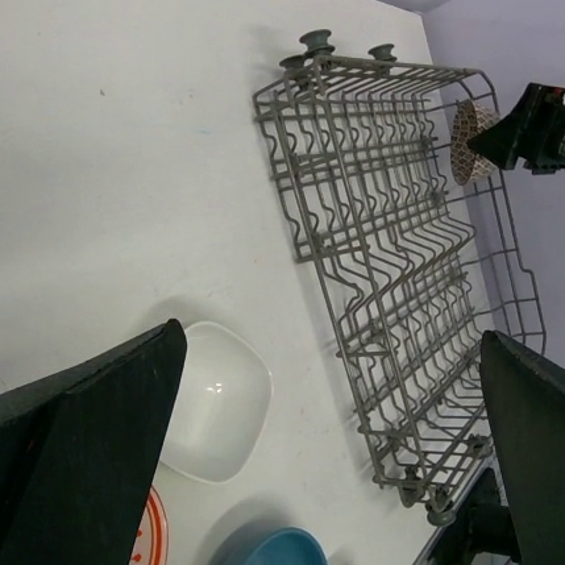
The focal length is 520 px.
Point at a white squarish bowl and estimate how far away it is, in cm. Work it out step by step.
Position in the image: (215, 399)
Edges: (204, 482), (234, 333)
Size in pixels = √((234 - 204)² + (482 - 333)²) = 152 px
Actual size ≈ 10.7 cm
Distance from the camera = focal length · actual size / size in pixels = 520 · 10.7 / 152 = 36.6 cm
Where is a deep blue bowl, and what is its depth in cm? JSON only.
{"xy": [268, 564], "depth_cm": 42.4}
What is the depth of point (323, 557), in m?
0.430
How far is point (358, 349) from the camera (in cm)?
57.3
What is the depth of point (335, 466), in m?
0.522
